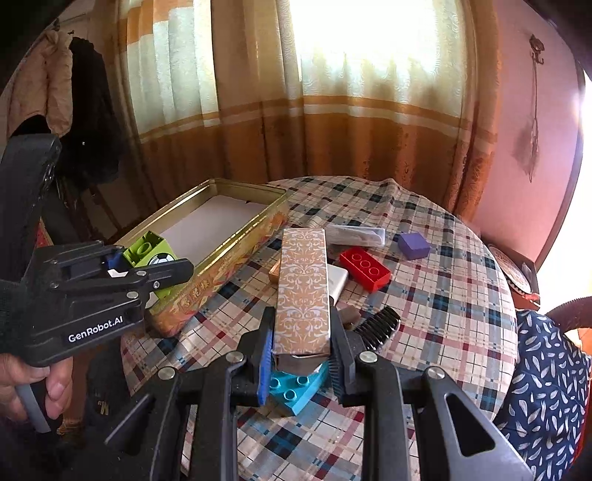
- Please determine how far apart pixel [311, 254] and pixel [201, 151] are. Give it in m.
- My estimate is 1.081 m.
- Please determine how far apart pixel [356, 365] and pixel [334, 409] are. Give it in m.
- My estimate is 0.130 m.
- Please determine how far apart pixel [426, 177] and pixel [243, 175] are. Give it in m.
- My estimate is 0.677 m.
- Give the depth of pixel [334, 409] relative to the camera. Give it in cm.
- 16.4 cm or so.
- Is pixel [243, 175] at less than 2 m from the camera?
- yes
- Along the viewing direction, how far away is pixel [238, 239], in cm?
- Looks like 28.3 cm.
